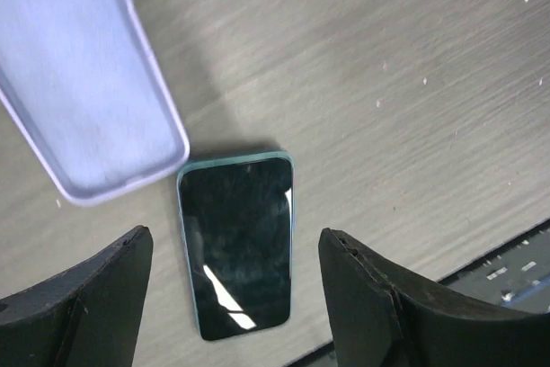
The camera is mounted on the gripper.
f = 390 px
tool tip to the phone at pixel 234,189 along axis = 2.7 inches
